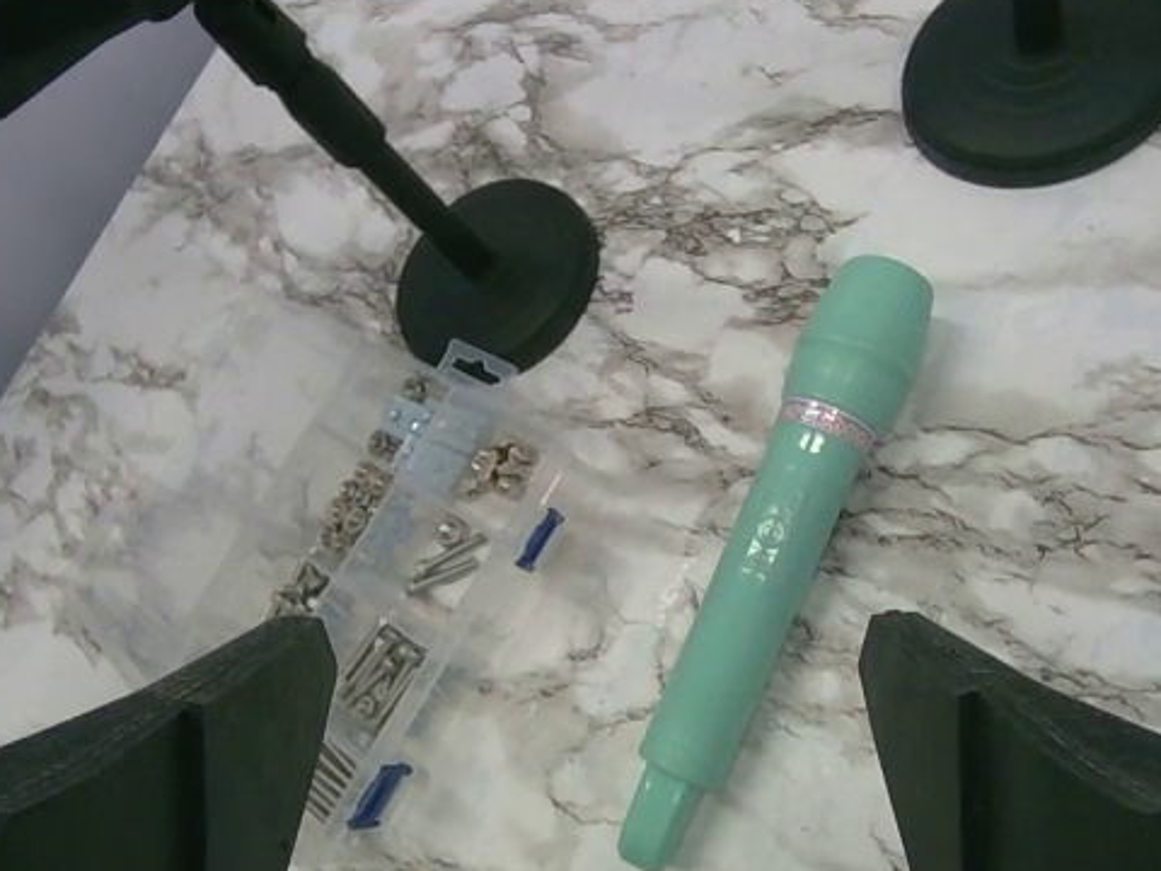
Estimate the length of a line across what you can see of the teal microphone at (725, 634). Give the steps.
Actual span ≈ 23.4 cm
Opposite edges: (621, 857), (901, 264)
Apparent span = √((901 − 621)² + (857 − 264)²) = 656 px
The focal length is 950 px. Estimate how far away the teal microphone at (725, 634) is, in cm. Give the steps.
Depth = focal length × actual span ÷ apparent span = 950 × 23.4 ÷ 656 = 33.9 cm
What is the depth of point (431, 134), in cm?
53.6
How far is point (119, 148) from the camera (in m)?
0.675
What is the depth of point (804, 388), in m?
0.342
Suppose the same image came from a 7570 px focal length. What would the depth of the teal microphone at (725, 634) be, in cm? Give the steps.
Depth = focal length × actual span ÷ apparent span = 7570 × 23.4 ÷ 656 = 270.0 cm
